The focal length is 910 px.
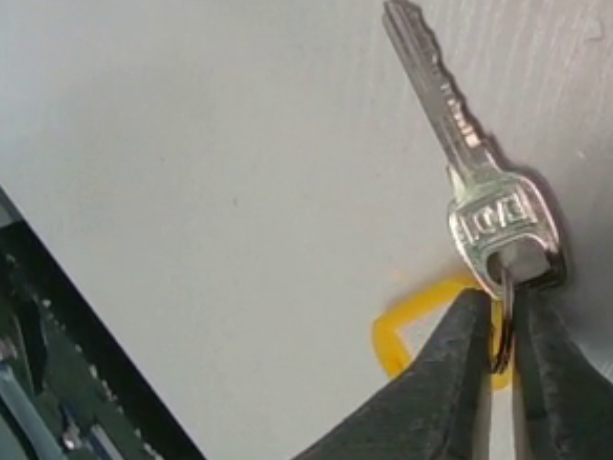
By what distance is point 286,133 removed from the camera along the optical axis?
192 millimetres

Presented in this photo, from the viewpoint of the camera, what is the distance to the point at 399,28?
0.481 feet

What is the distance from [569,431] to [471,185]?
64 millimetres

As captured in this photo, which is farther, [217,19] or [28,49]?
[28,49]

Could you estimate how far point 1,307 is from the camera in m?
0.455

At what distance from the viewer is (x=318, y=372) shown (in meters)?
0.225

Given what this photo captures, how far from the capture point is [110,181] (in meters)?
0.297

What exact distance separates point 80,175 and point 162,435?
113mm

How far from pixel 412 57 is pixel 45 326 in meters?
0.334

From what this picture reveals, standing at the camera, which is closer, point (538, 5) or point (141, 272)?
point (538, 5)

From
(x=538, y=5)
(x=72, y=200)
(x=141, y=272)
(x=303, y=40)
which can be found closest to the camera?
(x=538, y=5)

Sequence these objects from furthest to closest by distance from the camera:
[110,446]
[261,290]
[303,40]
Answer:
[110,446]
[261,290]
[303,40]

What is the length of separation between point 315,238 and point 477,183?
6.4cm

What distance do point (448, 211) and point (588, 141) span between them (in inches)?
1.47

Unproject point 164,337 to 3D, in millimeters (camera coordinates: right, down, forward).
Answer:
(-44, 35, 313)

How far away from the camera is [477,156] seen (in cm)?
14.1

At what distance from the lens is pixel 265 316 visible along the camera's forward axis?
9.42 inches

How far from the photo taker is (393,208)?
17.0cm

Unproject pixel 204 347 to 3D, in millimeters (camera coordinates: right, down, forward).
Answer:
(-29, 35, 286)

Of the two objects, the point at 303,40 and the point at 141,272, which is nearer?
the point at 303,40

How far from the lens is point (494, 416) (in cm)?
9.0

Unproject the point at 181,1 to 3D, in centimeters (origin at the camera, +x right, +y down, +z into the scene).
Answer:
(-2.7, -5.1, 20.9)

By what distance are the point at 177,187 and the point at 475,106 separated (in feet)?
0.424
